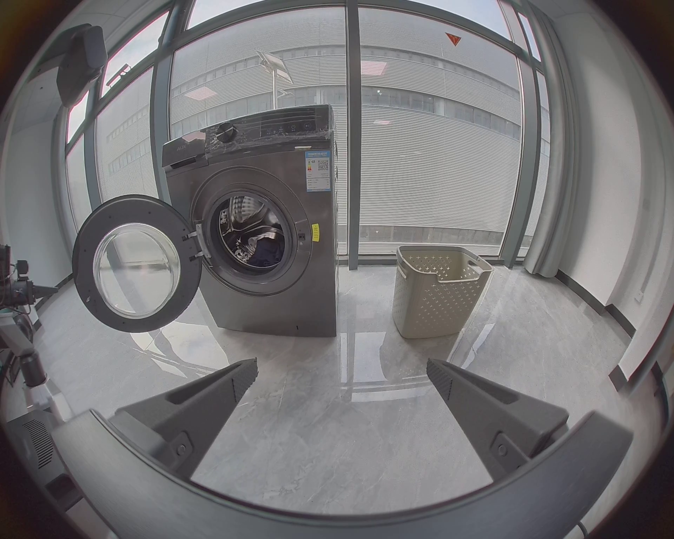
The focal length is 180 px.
Give the depth of the spot at pixel <320, 368> relative to the camera. Report lengths in metres.
0.637m.

How far is the spot at pixel <499, 227> from the spot at pixel <370, 373>, in metres?
1.660m.

What is the distance between the camera and the spot at pixel <403, 396>, in metres?
0.524m.

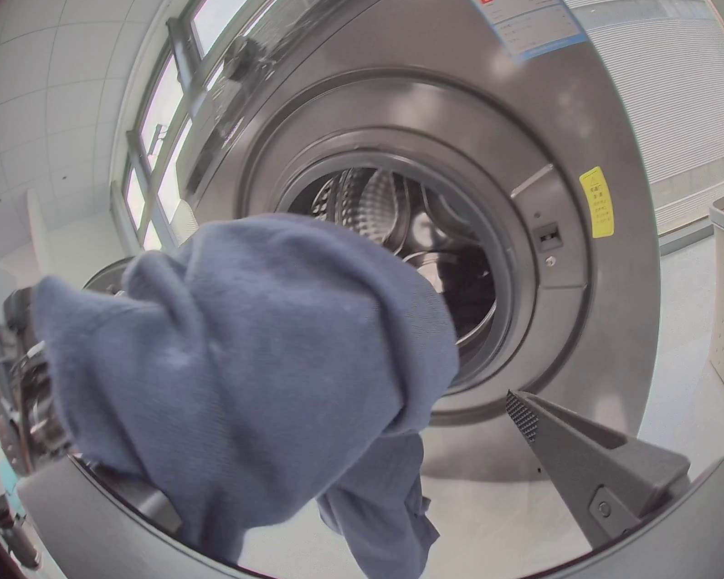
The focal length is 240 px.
Give the depth of the spot at pixel <590, 348> relative to the camera. Report lengths in metres.
0.164m.

How far is the spot at pixel <590, 348> from the spot at pixel <230, 120>, in metres?
0.482m.

What is the distance between the camera and the spot at pixel <400, 96>, in metres?
0.157m.

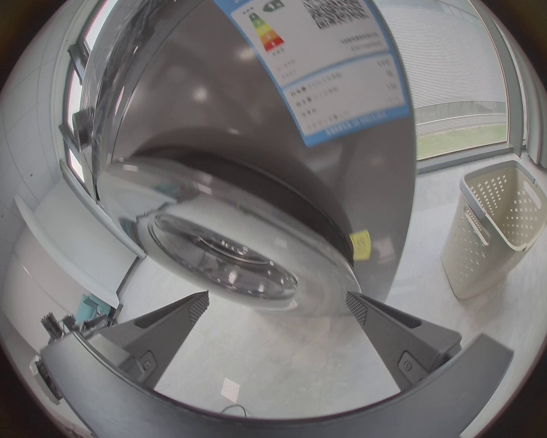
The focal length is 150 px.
Give the depth of the spot at pixel <365, 146> relative to the camera. Report lengths in metres.
0.074m.

How far is the spot at pixel <295, 172> from the spot at pixel <264, 323>, in metres?
0.702m.

What is the distance between the camera and the spot at pixel <325, 92>, in metres?
0.058m.

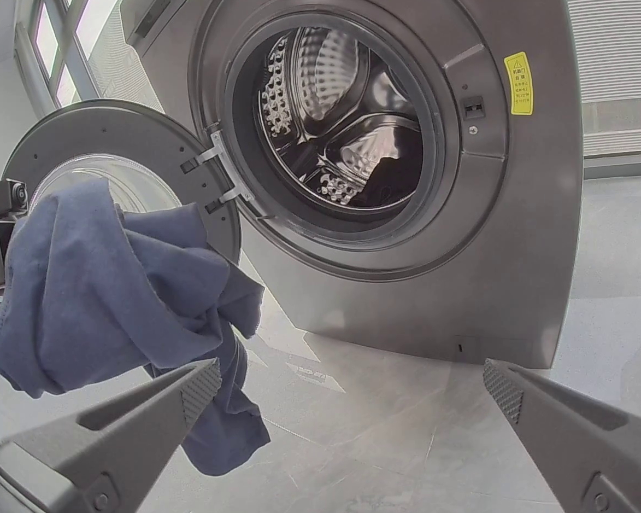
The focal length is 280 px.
Give the depth of the spot at pixel <370, 4> relative to the camera. Report lengths in metres.
0.197m.

How far is the spot at pixel <121, 194> from the spot at pixel <196, 18>, in metres?
0.272m.

What is the distance between the camera and the spot at pixel <572, 141>, in metres?
0.179m.

